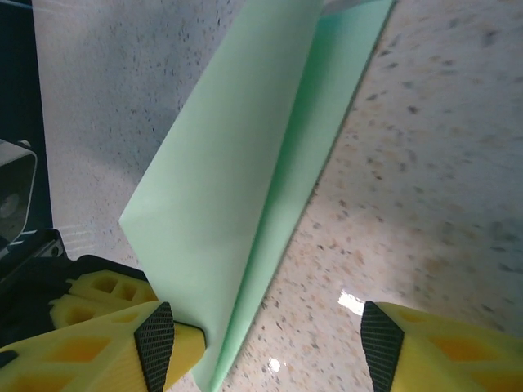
- the paper at (237, 163) separation from fingertips (metres): 0.051
